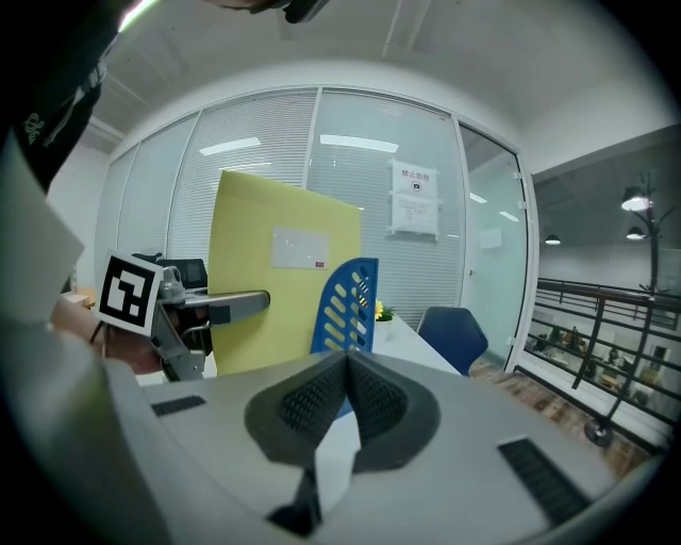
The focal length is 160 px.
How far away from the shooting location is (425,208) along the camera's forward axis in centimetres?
93.3

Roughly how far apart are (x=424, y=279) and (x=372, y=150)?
909 millimetres

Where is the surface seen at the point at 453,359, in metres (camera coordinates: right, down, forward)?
(0.586, 0.484, 0.712)

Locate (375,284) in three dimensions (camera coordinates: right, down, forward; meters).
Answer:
(0.049, 0.024, 0.268)

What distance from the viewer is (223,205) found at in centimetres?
15.2

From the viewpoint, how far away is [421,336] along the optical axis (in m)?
0.76

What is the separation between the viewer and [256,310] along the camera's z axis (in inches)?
6.84

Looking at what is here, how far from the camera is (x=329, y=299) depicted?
224 mm

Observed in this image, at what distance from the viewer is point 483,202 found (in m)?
1.03

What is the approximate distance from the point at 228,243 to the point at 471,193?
1554 mm

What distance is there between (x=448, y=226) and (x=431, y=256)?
0.25 meters

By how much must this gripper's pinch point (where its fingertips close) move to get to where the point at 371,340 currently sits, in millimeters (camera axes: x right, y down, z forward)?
(53, 73, 168)

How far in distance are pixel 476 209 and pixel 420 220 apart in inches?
23.70

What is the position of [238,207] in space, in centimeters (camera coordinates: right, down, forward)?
(-12.8, -7.6, 16.2)

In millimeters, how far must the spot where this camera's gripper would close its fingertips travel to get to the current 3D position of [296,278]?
130

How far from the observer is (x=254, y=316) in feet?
0.60

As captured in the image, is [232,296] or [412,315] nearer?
[232,296]

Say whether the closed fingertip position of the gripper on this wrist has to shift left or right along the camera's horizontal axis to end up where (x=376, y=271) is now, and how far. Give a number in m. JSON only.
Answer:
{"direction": "right", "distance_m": 0.057}

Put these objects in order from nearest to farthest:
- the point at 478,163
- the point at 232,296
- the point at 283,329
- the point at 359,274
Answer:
the point at 232,296, the point at 283,329, the point at 359,274, the point at 478,163

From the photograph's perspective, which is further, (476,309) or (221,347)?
(476,309)

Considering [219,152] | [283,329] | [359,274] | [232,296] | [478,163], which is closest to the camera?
[232,296]

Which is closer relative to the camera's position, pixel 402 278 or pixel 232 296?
pixel 232 296

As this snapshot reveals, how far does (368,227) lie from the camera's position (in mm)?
932

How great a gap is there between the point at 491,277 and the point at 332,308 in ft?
4.93

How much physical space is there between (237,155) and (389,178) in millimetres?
1053

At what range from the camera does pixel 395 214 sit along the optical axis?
92.5cm

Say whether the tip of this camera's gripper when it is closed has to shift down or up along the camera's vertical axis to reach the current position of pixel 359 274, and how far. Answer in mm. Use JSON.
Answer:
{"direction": "up", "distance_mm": 48}
